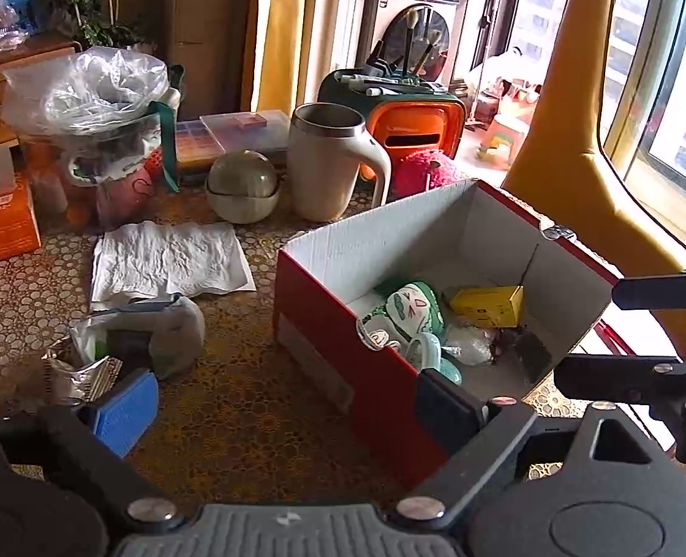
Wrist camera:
What's the camera depth reading for the surface at (278, 31) (cm)? Digits only. Answer: 147.0
Camera distance of the surface at (312, 91) (cm)? Digits only. Answer: 170.6
How far is it from the surface at (57, 313) over to the surface at (312, 91) (cm)? Digits only. Answer: 153.4
